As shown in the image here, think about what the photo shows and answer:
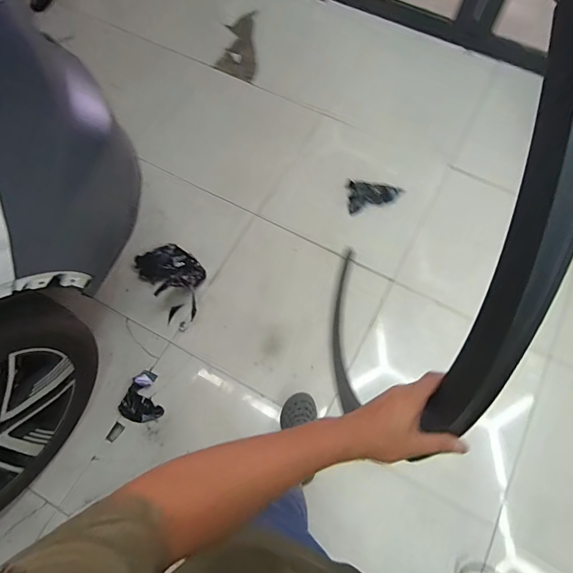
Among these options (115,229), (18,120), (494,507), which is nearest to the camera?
(18,120)

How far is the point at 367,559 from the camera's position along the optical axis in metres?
1.190

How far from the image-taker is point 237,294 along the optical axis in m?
1.533

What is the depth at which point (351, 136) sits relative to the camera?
1795 mm

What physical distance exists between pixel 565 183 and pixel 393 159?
1477mm

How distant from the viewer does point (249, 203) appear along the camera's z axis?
5.525 ft

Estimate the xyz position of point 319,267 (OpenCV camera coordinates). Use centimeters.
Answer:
(12.3, -7.2, 153.3)

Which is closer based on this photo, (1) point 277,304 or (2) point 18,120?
(2) point 18,120

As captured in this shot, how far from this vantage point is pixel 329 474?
1233 millimetres

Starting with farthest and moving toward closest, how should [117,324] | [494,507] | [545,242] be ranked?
[117,324] > [494,507] > [545,242]

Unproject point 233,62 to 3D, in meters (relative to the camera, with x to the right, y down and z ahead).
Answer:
(-0.255, -1.086, 1.989)

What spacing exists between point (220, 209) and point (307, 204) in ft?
1.161

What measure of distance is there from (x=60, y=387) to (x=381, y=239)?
1.184m

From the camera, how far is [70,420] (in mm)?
1334

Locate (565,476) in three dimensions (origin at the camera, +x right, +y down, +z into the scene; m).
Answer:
(1.033, 0.703, 1.509)

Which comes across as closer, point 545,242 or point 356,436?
point 545,242

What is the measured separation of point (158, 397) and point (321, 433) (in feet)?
3.633

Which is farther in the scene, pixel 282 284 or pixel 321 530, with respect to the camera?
pixel 282 284

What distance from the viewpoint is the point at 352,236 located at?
1.583 meters

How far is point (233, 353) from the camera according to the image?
1.463m

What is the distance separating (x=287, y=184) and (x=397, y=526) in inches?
50.61

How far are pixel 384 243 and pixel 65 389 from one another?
1.182 meters

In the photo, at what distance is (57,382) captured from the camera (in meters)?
1.179
